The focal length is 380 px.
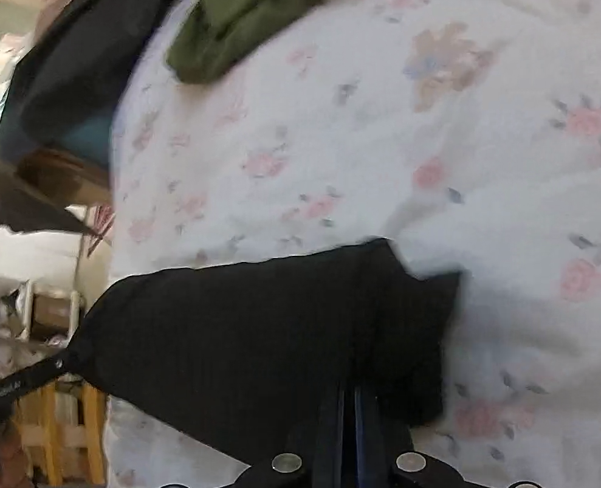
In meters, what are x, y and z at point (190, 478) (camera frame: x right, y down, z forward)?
(-0.090, 0.173, 0.236)

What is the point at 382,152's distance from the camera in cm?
21.0

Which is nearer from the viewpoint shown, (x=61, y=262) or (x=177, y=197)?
(x=177, y=197)

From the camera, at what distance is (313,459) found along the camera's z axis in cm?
7.6

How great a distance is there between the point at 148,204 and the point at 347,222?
0.288 m

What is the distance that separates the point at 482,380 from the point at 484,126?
0.126m

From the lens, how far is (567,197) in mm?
132

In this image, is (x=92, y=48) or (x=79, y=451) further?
(x=79, y=451)

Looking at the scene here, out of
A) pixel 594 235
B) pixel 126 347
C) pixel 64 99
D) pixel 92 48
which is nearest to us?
pixel 594 235

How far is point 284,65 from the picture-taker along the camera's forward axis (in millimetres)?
317

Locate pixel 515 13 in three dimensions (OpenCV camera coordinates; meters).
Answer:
(0.123, -0.149, 0.171)

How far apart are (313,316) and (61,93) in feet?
1.883

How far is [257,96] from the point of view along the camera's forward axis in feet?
1.075

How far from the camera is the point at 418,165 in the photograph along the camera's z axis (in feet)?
0.626

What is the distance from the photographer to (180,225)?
34.4 centimetres

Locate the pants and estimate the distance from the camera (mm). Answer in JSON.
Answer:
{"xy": [256, 339], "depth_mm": 154}

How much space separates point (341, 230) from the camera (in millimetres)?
209

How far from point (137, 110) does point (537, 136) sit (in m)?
0.541
